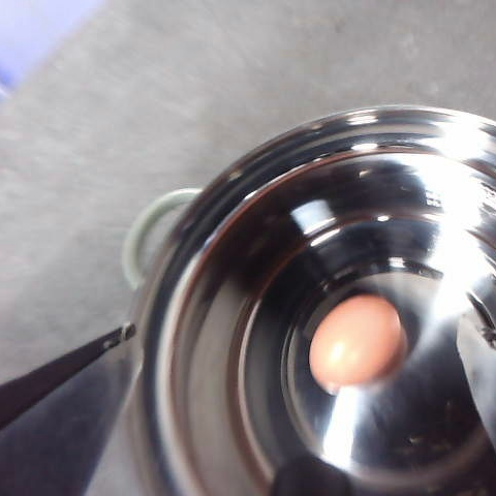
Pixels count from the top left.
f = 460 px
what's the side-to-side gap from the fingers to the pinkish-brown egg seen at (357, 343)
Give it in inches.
1.2 in right.

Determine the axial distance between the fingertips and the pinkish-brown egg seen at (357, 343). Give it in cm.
10.2 cm.

